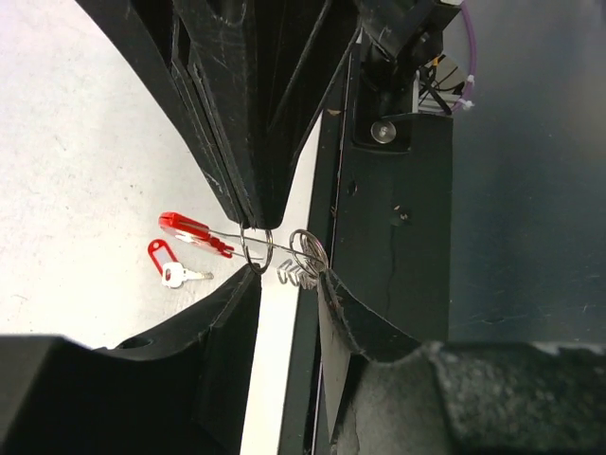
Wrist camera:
**How far is the surface at (418, 179) from me, looking through this camera?**
approx. 17.4 in

**Give me the depth of the surface at (592, 144).**
approx. 18.4 in

**What is the distance between the surface at (424, 191) and the surface at (418, 179), measured point to point?**
approx. 0.7 in

**Depth reading at the surface at (275, 35)?**
approx. 3.4 in

**depth from camera for the surface at (105, 152)**
approx. 17.0 in

**How far from the surface at (105, 152) is the surface at (592, 144)?**
approx. 23.6 in

**Need depth of the surface at (467, 418) from the camera.**
approx. 1.2 in

**Farther one, the surface at (424, 191) or the surface at (258, 189)?**
the surface at (424, 191)

